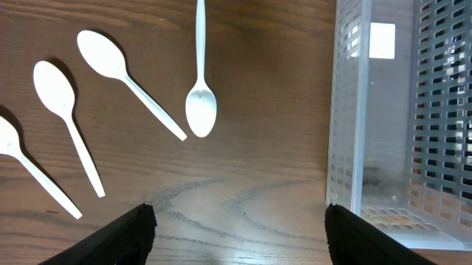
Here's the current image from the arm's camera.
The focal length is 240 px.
Question: Moving the white basket located at [400, 160] away from the photo's centre by pulling: which side is the puller on, left or right?
Answer: Right.

Question: In a left-to-right mirrored copy of this picture, which half holds the part of the white basket located at [400, 160]: left or right?
Answer: Left.

